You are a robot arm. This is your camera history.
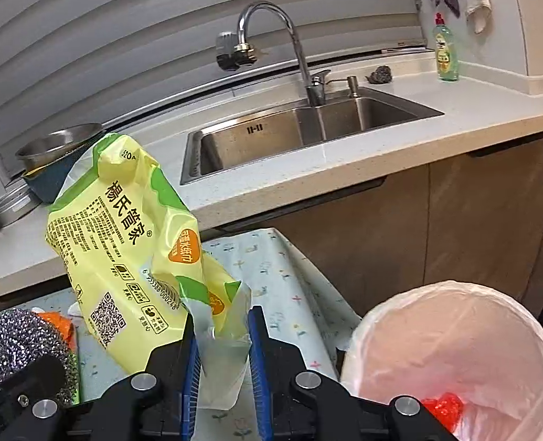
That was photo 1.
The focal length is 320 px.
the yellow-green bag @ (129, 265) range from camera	14.6 centimetres.
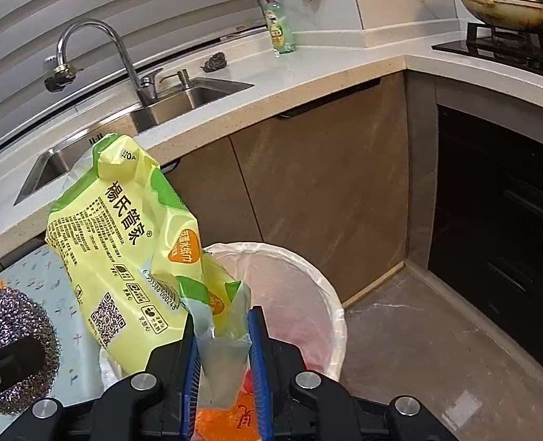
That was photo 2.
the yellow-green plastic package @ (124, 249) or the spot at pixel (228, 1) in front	The yellow-green plastic package @ (124, 249).
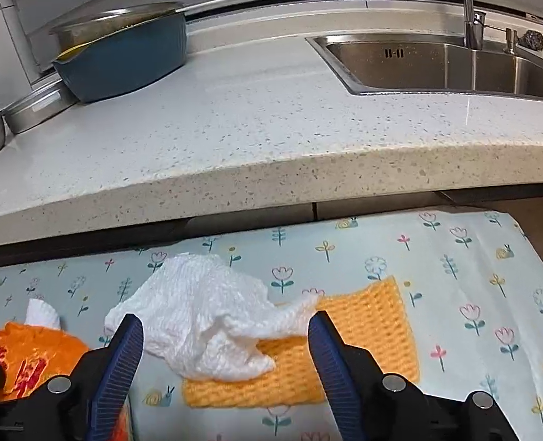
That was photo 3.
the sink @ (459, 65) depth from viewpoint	58.4 centimetres.
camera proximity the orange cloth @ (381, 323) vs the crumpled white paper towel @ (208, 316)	The crumpled white paper towel.
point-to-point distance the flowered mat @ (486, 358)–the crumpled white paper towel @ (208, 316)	16.5 centimetres.
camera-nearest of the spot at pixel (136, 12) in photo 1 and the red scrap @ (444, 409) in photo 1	The red scrap @ (444, 409) in photo 1.
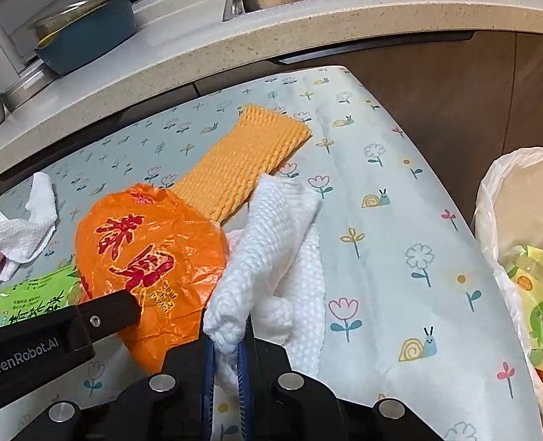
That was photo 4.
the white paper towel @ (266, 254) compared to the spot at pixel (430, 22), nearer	The white paper towel @ (266, 254).
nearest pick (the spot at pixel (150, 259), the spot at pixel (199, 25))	The spot at pixel (150, 259).
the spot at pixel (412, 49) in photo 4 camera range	36.9 centimetres.
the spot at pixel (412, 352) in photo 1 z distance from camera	39.3 centimetres.
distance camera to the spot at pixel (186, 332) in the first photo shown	10.2 centimetres.
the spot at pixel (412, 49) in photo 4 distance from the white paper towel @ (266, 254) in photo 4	38.9 centimetres.
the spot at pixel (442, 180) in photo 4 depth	54.3 centimetres.
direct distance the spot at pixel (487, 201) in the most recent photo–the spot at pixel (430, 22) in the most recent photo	27.9 centimetres.
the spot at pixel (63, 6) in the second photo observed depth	71.5 centimetres.
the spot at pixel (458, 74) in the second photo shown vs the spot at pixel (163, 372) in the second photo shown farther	The spot at pixel (458, 74) in the second photo shown.
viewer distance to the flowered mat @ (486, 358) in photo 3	15.2 centimetres.
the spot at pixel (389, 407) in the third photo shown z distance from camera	7.0 centimetres.
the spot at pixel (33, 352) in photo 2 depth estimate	11.6 centimetres.
